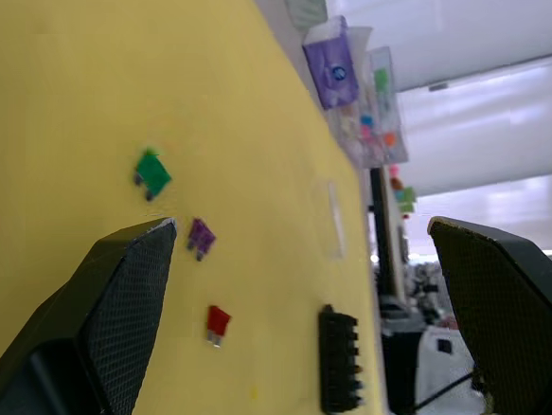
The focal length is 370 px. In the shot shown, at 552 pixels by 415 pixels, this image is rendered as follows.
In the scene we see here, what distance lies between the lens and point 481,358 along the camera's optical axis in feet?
0.248

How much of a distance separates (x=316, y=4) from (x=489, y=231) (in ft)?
1.882

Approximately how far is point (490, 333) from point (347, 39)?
57.2 centimetres

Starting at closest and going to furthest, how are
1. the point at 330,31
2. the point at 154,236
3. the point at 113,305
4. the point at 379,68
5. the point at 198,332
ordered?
the point at 113,305 < the point at 154,236 < the point at 198,332 < the point at 330,31 < the point at 379,68

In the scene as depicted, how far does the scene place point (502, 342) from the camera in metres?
0.070

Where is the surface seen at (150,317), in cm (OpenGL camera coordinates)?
(-2.8, -2.4, -8.2)

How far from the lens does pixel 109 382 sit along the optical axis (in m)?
0.062

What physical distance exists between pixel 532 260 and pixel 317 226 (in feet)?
1.185

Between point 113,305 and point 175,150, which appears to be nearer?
point 113,305

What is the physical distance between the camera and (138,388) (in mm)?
75

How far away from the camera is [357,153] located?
836mm

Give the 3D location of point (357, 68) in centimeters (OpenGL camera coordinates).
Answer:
(13.0, 22.3, -59.2)

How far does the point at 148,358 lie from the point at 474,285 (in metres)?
0.073

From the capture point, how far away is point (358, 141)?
76.0 centimetres

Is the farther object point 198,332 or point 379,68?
point 379,68

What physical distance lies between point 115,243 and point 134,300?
12mm

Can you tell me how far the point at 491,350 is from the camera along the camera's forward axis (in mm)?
73

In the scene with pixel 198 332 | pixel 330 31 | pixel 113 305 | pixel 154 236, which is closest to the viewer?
pixel 113 305

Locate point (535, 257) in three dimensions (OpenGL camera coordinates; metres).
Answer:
(0.049, -0.009, -0.070)

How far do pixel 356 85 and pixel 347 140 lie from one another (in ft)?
0.504

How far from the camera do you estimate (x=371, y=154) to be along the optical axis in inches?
33.73

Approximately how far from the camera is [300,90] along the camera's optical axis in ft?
1.512

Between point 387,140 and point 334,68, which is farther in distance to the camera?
point 387,140
